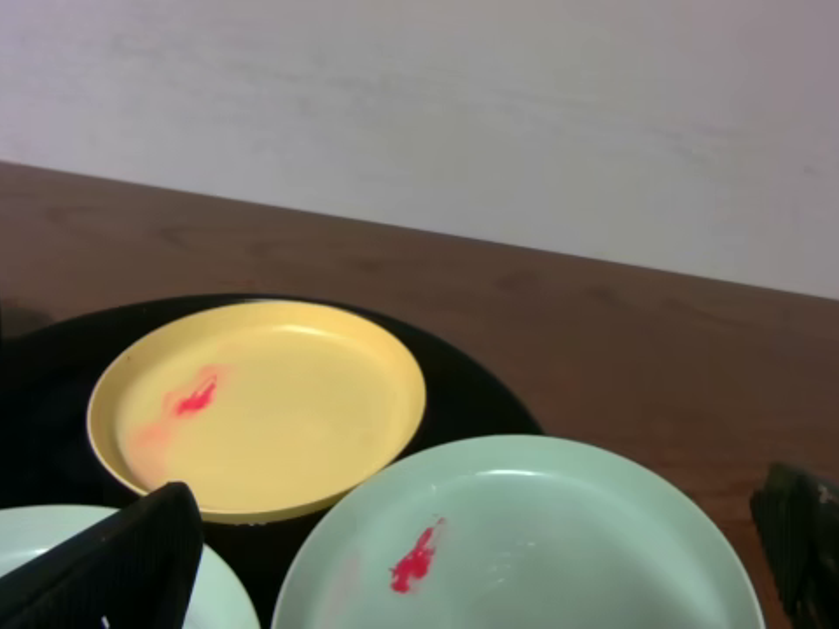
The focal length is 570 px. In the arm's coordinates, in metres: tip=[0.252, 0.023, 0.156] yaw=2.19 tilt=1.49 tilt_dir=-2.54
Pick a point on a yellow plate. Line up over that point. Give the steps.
Yellow plate: at (259, 406)
Going straight down, the gripper lands: below the picture
Gap right in the picture ≈ -0.104 m
Gap up in the picture ≈ 0.203 m
Picture right, in the arm's axes = (cos(yaw), sin(yaw)) = (cos(2.19), sin(2.19)) = (-0.580, 0.814)
Picture up, in the arm's axes = (-sin(yaw), cos(yaw)) = (-0.814, -0.580)
Move = gap right × picture right + gap up × picture up = -0.104 × (-0.580, 0.814) + 0.203 × (-0.814, -0.580) = (-0.105, -0.202) m
Target = tip + move = (0.252, 0.023) + (-0.105, -0.202) = (0.147, -0.179) m
Length of the move = √((-0.105)² + (-0.202)²) = 0.228 m
Lined up to begin with (within 0.02 m)? 0.228 ≥ 0.02, so no
